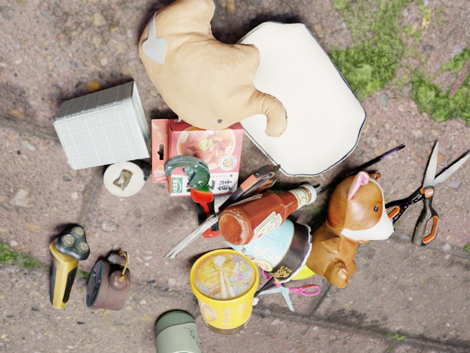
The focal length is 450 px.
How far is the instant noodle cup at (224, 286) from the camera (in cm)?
80.4
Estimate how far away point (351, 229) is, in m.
0.689
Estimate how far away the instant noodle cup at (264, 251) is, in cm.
76.4
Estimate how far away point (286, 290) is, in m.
0.847
